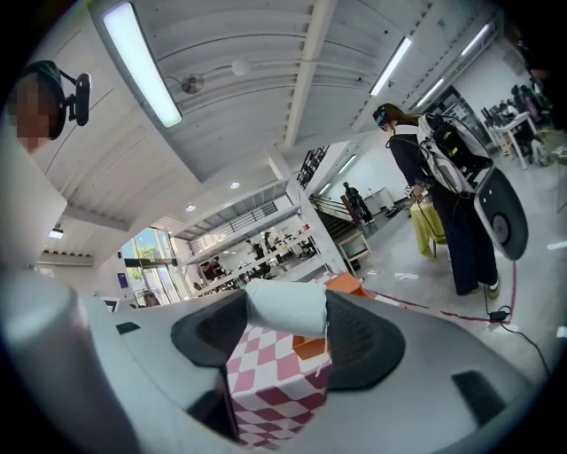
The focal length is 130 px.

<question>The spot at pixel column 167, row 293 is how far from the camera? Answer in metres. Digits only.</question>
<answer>4.29</answer>
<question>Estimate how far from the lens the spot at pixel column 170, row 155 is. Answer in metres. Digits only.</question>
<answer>1.31</answer>
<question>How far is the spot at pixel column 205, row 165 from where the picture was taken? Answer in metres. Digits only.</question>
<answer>2.05</answer>
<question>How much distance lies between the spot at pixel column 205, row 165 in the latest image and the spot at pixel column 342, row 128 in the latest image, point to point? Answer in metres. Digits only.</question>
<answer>3.39</answer>
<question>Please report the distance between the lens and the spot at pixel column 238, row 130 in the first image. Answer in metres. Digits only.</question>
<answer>1.79</answer>
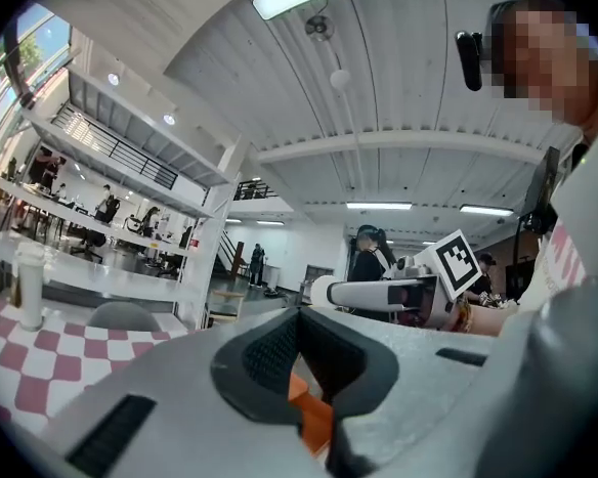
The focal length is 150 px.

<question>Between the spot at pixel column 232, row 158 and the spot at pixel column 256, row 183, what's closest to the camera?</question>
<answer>spot at pixel column 232, row 158</answer>
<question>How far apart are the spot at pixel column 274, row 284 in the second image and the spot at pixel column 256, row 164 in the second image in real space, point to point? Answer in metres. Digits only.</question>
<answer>3.64</answer>
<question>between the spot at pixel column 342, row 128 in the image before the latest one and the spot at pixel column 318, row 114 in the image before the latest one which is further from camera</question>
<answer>spot at pixel column 342, row 128 in the image before the latest one</answer>
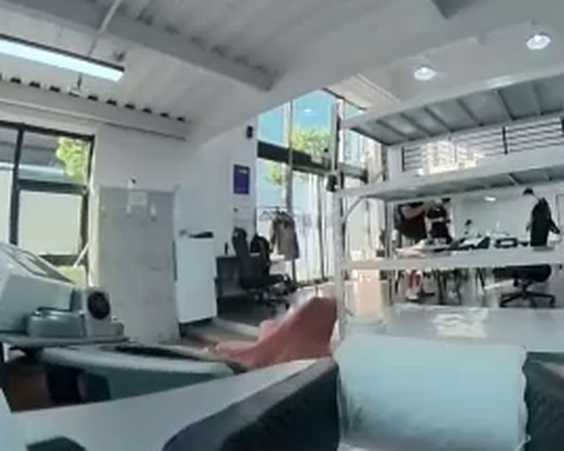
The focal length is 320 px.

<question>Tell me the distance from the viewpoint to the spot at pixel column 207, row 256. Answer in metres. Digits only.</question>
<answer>4.48</answer>
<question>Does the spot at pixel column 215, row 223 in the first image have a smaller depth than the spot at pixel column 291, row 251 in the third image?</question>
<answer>yes</answer>
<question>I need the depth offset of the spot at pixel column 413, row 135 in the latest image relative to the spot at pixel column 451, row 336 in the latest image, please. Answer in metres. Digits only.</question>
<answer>0.64</answer>
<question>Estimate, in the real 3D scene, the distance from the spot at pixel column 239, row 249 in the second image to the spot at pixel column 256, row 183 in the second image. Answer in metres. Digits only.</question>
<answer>2.65</answer>
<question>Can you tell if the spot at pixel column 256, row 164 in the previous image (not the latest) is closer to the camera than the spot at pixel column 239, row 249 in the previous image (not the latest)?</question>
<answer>yes</answer>
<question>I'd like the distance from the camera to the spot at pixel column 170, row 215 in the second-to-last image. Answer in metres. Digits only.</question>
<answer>4.24</answer>
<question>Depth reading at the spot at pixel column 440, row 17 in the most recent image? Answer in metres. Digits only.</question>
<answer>1.82</answer>
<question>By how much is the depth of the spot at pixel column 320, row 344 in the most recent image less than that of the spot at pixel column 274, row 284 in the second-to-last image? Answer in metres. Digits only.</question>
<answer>2.95</answer>
